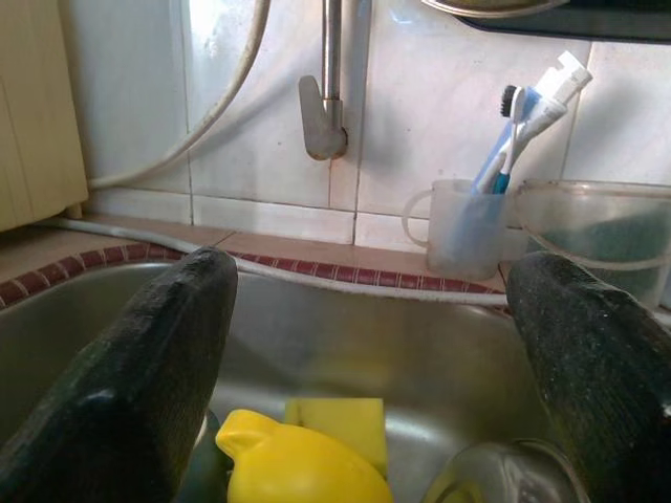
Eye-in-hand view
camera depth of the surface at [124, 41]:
44 cm
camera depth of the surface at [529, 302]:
9 cm
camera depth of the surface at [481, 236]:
36 cm
